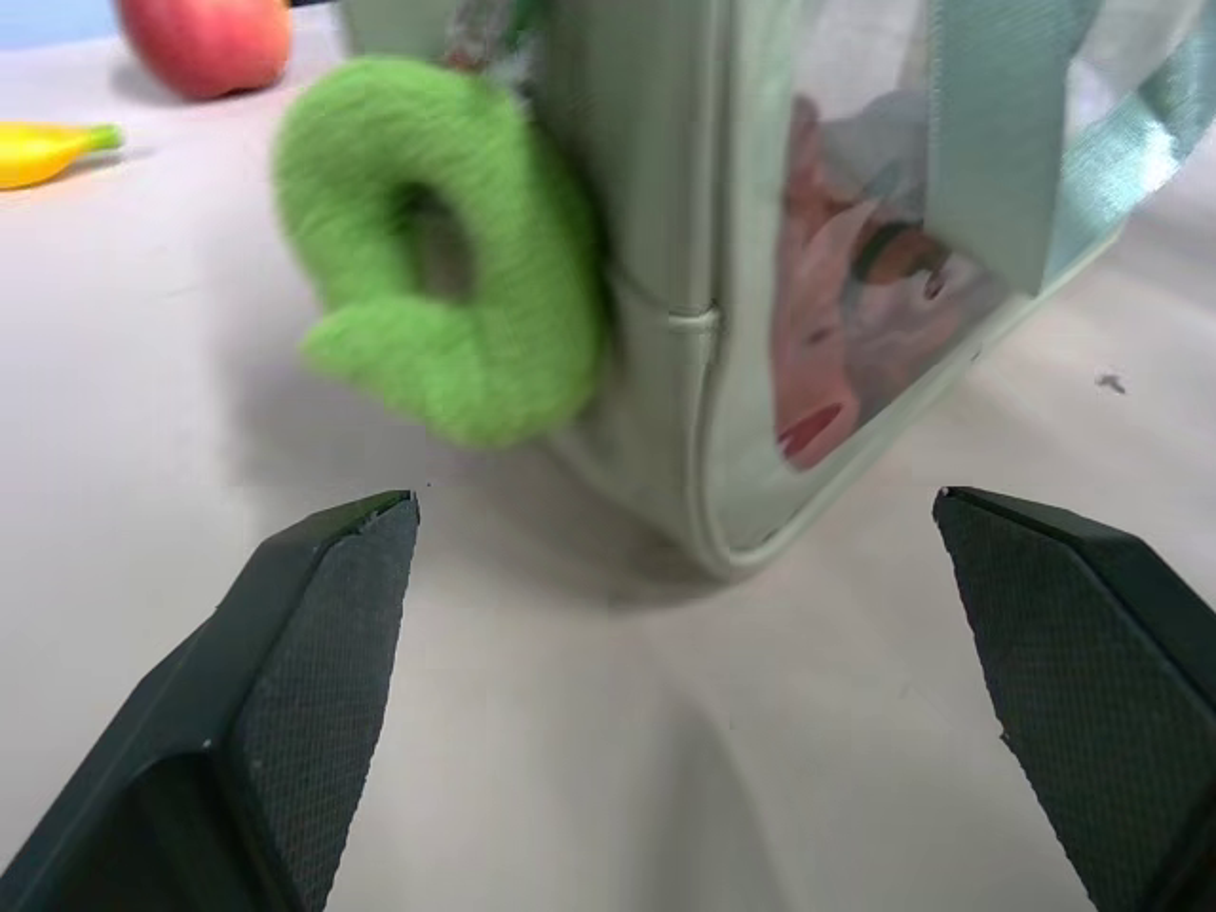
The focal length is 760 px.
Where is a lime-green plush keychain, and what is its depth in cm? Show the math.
Position in the image: (491, 369)
Edge pixels: (408, 62), (477, 445)
Apparent span = sqrt((477 - 408)^2 + (445 - 62)^2) = 389 px
Real span: about 5.9 cm
Depth = focal length * real span / apparent span = 760 * 5.9 / 389 = 11.5 cm
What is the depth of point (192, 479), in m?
0.197
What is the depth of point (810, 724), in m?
0.141
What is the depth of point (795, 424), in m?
0.149
